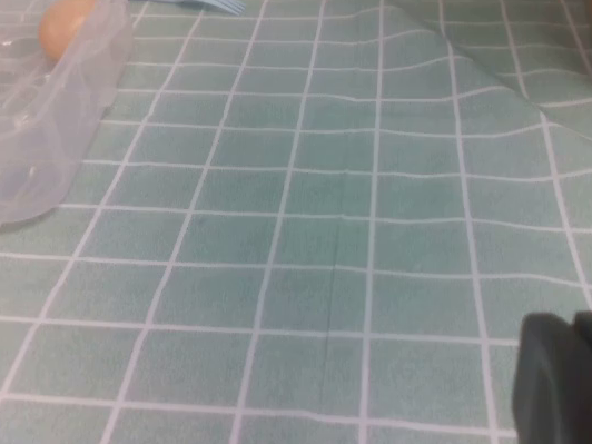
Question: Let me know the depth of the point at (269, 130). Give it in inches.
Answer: 15.9 inches from the camera.

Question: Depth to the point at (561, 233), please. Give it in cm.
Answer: Around 32.5 centimeters.

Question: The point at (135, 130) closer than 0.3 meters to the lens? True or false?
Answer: False

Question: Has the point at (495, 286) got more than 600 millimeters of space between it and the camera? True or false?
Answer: False

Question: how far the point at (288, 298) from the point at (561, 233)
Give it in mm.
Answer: 137 millimeters

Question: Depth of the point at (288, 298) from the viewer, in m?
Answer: About 0.300 meters from the camera.

